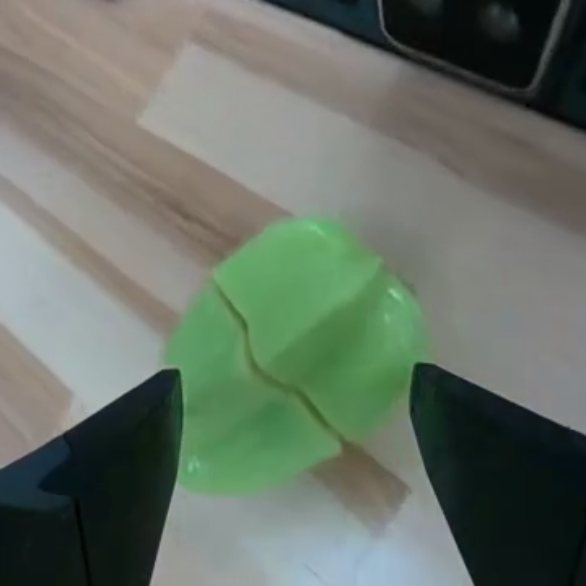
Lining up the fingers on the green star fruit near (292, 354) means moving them 0.0 inches left and 0.3 inches up.
